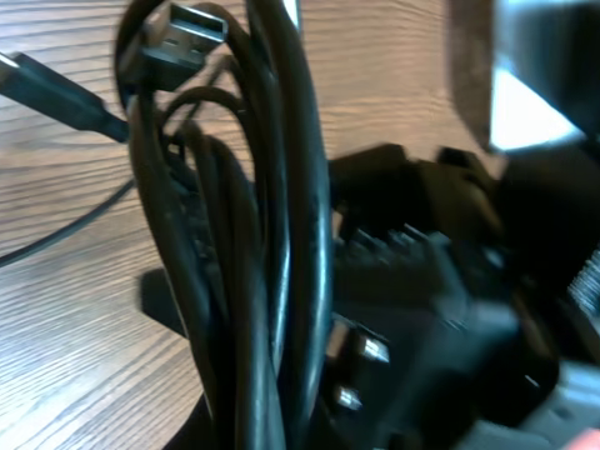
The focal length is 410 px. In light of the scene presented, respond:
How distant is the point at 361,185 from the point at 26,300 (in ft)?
0.75

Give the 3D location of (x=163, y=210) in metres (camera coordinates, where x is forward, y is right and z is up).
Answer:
(0.074, -0.026, 0.003)

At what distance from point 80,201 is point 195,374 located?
186 mm

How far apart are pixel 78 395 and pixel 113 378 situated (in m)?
0.03

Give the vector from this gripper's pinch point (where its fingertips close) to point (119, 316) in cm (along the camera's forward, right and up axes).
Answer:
(20.1, -12.8, -3.5)

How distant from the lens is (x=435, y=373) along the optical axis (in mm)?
103

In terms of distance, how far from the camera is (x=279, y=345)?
0.07 meters

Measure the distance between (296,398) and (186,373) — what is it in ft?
1.05

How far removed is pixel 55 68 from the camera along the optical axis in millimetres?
241

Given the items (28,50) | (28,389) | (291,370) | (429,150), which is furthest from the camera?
(429,150)

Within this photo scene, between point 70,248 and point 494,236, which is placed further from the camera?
point 70,248

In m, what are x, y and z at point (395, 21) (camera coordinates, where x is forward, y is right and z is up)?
(0.550, 0.127, 0.271)

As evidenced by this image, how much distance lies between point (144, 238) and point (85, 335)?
0.265 ft

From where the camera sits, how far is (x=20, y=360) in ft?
0.81

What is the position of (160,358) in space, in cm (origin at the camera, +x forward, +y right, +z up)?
(32.9, -11.6, -11.1)

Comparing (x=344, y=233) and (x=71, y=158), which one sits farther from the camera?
(x=71, y=158)

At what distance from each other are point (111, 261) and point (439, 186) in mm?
242

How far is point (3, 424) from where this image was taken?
9.54 inches

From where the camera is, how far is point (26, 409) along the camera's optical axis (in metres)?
0.25

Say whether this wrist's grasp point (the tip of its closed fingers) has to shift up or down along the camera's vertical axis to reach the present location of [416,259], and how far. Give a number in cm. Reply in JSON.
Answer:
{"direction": "up", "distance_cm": 2.6}

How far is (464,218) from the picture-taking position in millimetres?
118

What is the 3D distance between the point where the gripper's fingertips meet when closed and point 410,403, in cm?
4.2

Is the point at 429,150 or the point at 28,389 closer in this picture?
the point at 28,389

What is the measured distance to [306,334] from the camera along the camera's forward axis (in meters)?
0.07

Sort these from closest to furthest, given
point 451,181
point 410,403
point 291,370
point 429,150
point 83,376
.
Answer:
point 291,370 → point 410,403 → point 451,181 → point 83,376 → point 429,150

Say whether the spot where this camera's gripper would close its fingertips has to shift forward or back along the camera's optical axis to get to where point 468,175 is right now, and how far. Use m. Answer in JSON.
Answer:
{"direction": "forward", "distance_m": 0.041}

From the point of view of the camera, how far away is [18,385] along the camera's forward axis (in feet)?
0.81
